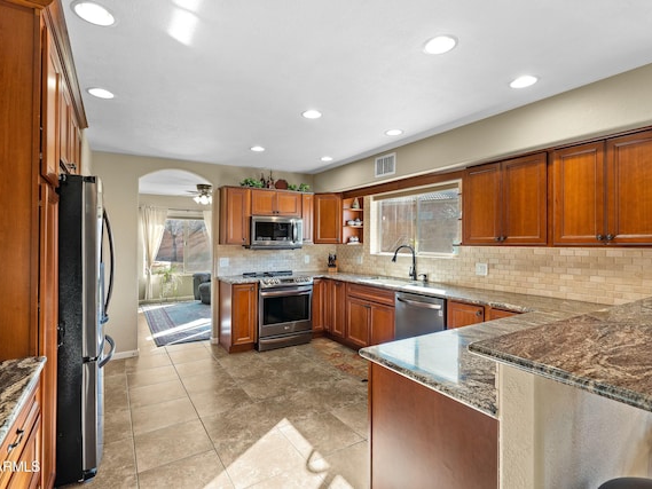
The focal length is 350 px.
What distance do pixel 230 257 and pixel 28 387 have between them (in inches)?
148

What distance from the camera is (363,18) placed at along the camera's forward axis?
66.7 inches

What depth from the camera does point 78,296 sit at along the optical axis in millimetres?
1924

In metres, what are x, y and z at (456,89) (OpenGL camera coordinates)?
(0.92, 1.09, -2.48)

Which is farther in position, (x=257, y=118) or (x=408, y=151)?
(x=408, y=151)

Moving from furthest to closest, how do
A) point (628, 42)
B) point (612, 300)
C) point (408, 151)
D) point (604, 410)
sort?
1. point (408, 151)
2. point (612, 300)
3. point (628, 42)
4. point (604, 410)

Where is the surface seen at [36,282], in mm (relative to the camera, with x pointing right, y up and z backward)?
(-1234, -161, -1479)

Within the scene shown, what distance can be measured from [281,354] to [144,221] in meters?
5.44

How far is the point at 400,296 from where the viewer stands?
3748 mm

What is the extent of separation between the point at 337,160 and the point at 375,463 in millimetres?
3874

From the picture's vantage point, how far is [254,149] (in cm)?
409

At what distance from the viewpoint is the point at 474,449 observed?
1.09 m

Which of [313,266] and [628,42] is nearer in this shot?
[628,42]

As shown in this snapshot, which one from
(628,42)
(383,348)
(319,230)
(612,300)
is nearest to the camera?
(383,348)

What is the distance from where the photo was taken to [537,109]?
2.68m

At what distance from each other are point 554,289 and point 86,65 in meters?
3.85

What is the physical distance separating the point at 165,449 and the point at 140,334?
3.41 meters

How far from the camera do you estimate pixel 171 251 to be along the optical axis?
8426 mm

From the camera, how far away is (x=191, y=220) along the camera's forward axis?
8.61m

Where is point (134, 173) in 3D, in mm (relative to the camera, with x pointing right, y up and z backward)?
(-2375, 881, -4320)

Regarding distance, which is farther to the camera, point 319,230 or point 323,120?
point 319,230

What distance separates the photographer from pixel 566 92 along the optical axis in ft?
8.21

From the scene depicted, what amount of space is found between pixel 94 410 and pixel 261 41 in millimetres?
2348
